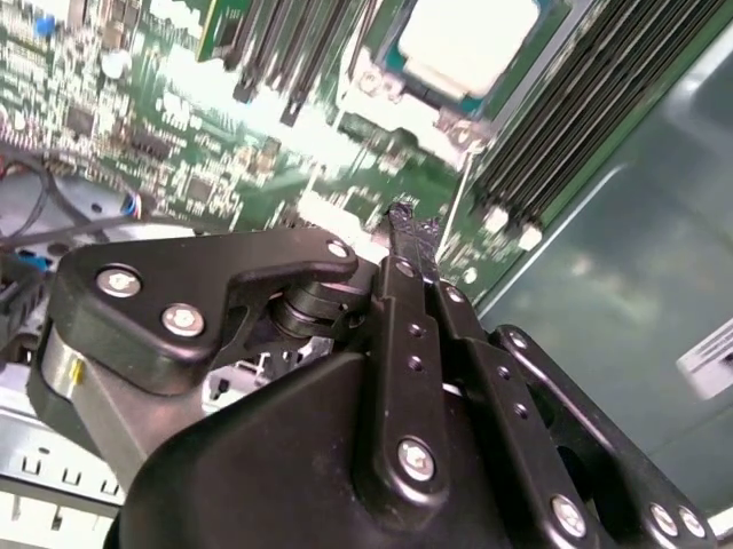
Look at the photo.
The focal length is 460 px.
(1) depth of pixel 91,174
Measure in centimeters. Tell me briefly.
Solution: Roughly 21.9 centimeters from the viewpoint.
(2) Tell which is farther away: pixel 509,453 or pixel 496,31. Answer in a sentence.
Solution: Pixel 496,31 lies farther out.
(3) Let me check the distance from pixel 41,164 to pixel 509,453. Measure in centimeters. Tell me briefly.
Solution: Looks like 23.7 centimeters.
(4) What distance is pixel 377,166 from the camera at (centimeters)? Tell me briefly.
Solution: Estimated at 21.5 centimeters.
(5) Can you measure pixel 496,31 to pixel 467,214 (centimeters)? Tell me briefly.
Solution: roughly 8.5 centimeters
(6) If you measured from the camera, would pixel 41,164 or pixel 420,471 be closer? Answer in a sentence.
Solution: Pixel 420,471 is nearer.
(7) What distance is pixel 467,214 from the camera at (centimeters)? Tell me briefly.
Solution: 22.9 centimeters or so.
